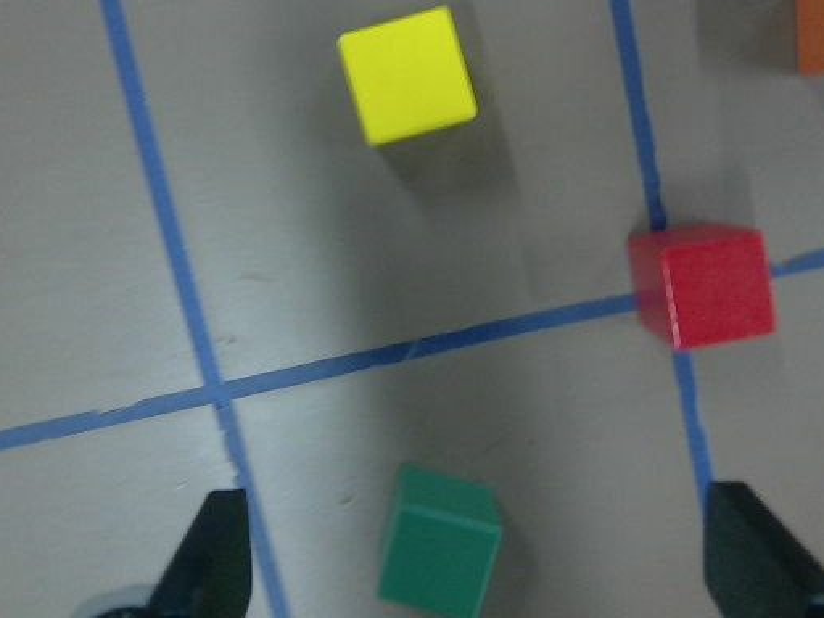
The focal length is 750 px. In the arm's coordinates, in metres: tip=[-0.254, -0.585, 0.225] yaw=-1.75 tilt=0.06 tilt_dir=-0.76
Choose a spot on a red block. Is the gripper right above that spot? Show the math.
Red block: at (700, 276)
Where the gripper would land: (426, 318)
Error right in the picture ≈ 0.123 m
Error up in the picture ≈ 0.024 m
Picture right, in the arm's axes = (cos(yaw), sin(yaw)) = (cos(-1.75), sin(-1.75)) = (-0.178, -0.984)
Picture up, in the arm's axes = (-sin(yaw), cos(yaw)) = (0.984, -0.178)
Move = error right × picture right + error up × picture up = 0.123 × (-0.178, -0.984) + 0.024 × (0.984, -0.178) = (0.002, -0.125) m
Target = tip + move = (-0.254, -0.585) + (0.002, -0.125) = (-0.252, -0.710) m
Length of the move = √(0.002² + (-0.125)²) = 0.125 m
Lined up (within 0.02 m)? 0.125 ≥ 0.02, so no
